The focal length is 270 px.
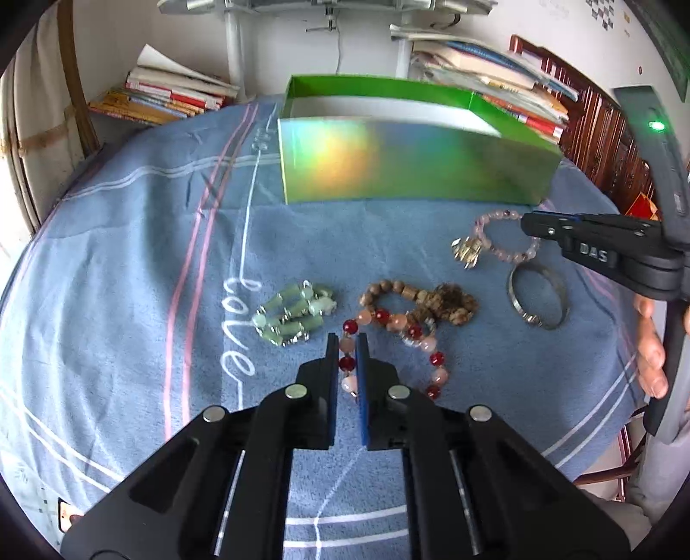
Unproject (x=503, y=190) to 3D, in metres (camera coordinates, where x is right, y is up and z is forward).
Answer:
(0.154, 0.080, 0.215)

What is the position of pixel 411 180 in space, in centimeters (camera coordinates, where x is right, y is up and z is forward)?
(5.4, 7.5, 20.1)

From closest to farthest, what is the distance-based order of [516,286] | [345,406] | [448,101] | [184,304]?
1. [345,406]
2. [184,304]
3. [516,286]
4. [448,101]

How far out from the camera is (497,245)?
0.626ft

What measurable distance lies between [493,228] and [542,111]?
36.8 centimetres

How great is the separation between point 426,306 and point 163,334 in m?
0.157

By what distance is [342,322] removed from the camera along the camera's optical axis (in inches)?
5.74

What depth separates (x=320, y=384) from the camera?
8.3 cm

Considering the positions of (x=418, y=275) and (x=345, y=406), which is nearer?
(x=345, y=406)

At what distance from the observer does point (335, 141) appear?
0.546ft

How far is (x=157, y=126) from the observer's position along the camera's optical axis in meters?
0.347

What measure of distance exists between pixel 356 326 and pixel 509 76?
1.510ft

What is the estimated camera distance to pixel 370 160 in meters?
0.182

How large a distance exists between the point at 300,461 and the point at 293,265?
0.380 feet

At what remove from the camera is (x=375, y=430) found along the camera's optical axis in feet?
0.215

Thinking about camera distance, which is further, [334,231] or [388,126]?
[334,231]

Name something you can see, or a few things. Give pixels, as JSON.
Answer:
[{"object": "red bracelet", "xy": [390, 344]}]

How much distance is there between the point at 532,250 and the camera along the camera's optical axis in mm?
189
